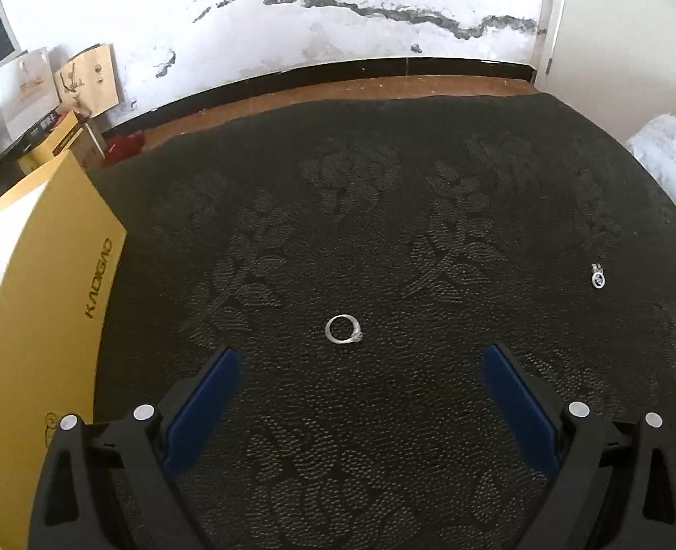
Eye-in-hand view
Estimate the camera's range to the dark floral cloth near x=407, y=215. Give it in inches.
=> I'd estimate 9 in.
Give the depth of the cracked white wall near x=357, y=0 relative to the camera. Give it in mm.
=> 961 mm or so.
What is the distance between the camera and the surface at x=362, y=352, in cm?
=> 18 cm from the camera.
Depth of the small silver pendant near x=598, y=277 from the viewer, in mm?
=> I'd say 184 mm.
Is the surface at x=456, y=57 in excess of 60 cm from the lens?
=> yes
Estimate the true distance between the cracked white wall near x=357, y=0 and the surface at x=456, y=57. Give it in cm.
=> It comes to 61 cm.
